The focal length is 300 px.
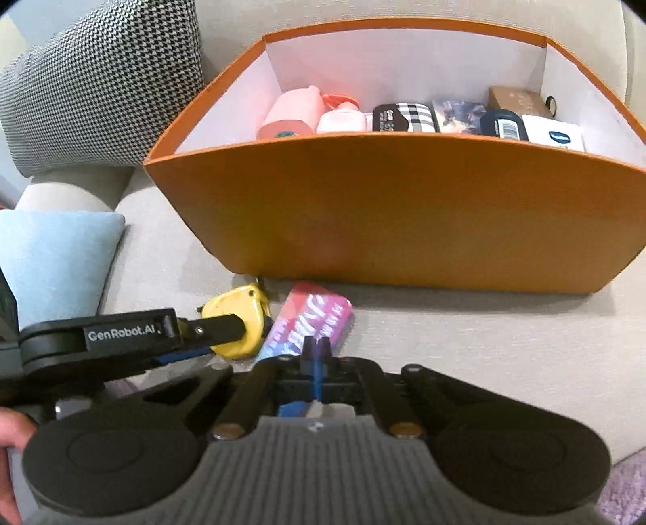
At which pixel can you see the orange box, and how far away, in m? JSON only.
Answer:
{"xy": [403, 225], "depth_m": 0.156}

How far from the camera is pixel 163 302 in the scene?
11.18 inches

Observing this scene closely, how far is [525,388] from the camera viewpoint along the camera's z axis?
0.160 meters

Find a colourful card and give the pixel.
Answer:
(311, 318)

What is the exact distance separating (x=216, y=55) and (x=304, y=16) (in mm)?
110

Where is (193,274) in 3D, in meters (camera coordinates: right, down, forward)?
(-0.120, 0.002, 0.285)

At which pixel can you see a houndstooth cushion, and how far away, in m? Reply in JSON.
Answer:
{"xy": [101, 89], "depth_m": 0.221}

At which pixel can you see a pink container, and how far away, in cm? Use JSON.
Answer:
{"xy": [294, 113], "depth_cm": 24.1}

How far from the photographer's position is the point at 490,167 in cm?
10.8

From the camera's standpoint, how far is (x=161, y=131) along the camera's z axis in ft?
0.910

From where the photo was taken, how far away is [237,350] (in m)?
0.213

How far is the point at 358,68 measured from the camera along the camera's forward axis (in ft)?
0.815

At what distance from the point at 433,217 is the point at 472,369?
10.2cm

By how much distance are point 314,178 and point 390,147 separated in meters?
0.039

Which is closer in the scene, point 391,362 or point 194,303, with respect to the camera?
point 391,362

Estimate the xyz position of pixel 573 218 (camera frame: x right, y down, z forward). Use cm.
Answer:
(12.7, -2.7, 11.5)

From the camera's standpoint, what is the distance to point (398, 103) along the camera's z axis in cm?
27.1

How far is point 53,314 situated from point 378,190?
0.319 meters

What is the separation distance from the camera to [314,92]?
0.264 metres

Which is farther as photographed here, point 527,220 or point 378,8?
point 378,8

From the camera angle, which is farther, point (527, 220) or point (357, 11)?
point (357, 11)

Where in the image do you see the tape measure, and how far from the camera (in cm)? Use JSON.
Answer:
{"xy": [246, 306], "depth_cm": 22.4}
